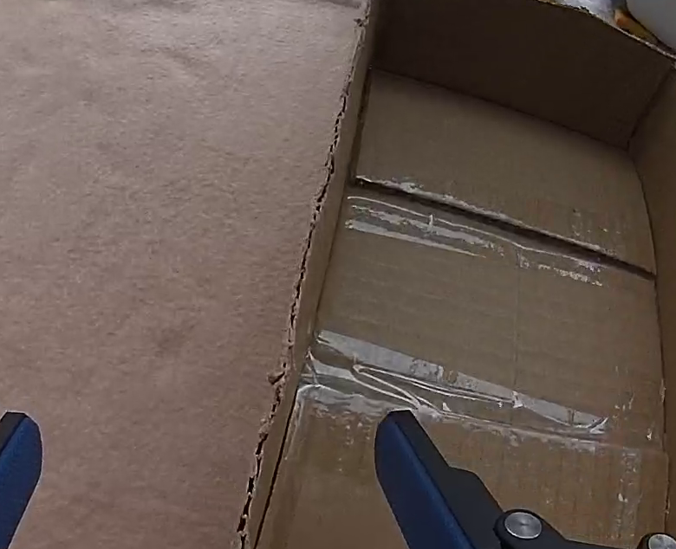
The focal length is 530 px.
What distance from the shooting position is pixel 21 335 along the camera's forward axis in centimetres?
16.2

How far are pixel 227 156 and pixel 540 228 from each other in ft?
0.451

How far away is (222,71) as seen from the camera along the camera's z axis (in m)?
0.243

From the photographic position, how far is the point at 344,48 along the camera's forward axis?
0.265m

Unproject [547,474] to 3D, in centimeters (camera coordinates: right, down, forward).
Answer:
(7.8, 6.9, 16.8)

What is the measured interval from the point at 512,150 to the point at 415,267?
8.6 cm

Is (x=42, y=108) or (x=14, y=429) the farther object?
(x=42, y=108)

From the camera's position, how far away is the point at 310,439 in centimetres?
15.9

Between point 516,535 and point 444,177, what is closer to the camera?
point 516,535

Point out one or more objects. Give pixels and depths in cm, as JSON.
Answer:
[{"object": "cardboard box", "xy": [523, 307], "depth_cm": 19.7}]

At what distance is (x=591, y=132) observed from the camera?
0.816 feet

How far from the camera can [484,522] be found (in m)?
0.078

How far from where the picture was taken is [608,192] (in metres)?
0.234

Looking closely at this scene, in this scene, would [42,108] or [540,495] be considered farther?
[42,108]

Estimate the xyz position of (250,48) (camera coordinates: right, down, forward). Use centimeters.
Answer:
(-4.1, -11.8, 25.5)

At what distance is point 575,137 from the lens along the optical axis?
0.249m

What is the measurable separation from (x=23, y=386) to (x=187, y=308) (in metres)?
0.064

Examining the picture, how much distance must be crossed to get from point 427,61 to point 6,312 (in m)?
0.216
